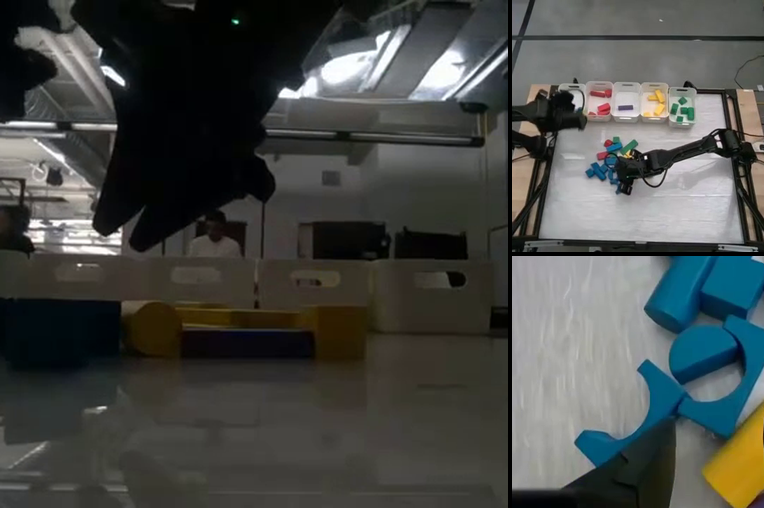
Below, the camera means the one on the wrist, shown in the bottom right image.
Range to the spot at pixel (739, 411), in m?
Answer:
0.137m.
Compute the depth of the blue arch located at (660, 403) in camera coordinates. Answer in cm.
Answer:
15.0cm.
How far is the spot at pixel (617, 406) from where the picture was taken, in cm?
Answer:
18.9cm.
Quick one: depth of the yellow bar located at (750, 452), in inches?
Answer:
5.2in.
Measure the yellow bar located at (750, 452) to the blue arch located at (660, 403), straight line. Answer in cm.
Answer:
5.2cm.
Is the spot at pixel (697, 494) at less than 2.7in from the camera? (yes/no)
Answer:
No.
